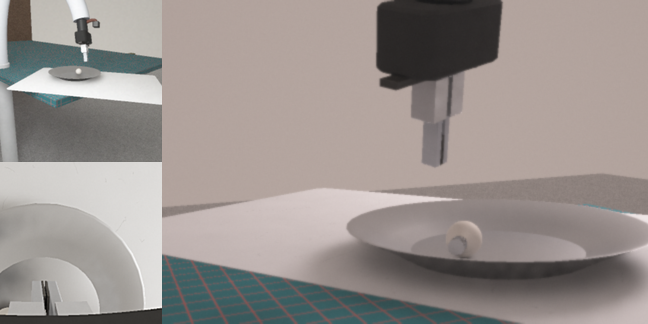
**the depth at the plate at (x=36, y=253), in inches? Answer in JSON.**
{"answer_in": 8.3}

**Give me the depth of pixel (x=30, y=279). Give it in inches. Answer in JSON.**
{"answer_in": 8.2}

**Report the point-to-point distance between the plate at (x=36, y=253) and pixel (x=47, y=229). Give it in inches. Answer in JSON.**
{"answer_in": 1.0}

**What's the depth of pixel (x=21, y=178) in this frame, in inches? Answer in JSON.**
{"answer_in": 8.3}

**What's the depth to pixel (x=29, y=266), in inches? Answer in JSON.**
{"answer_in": 8.2}

